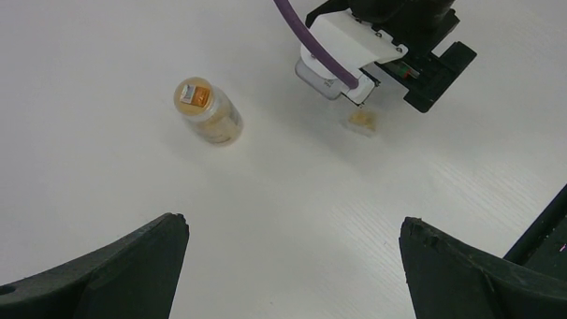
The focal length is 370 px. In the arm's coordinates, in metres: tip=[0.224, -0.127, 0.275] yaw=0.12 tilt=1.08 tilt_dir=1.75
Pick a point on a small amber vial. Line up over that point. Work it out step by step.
Small amber vial: at (202, 103)
Where the gripper would land: (322, 242)
Gap right in the image ≈ -0.105 m
Gap up in the image ≈ 0.124 m
Image right, in the arm's axes = (cos(yaw), sin(yaw)) = (cos(0.12), sin(0.12)) = (0.993, 0.120)
Image up, in the arm's axes = (-sin(yaw), cos(yaw)) = (-0.120, 0.993)
Move = gap right × image right + gap up × image up = -0.105 × (0.993, 0.120) + 0.124 × (-0.120, 0.993) = (-0.119, 0.111) m
New position = tip + move = (0.224, -0.127) + (-0.119, 0.111) = (0.105, -0.016) m
Distance to move = √((-0.119)² + 0.111²) = 0.163 m
Lined up before moving (within 0.02 m)? 0.163 ≥ 0.02, so no
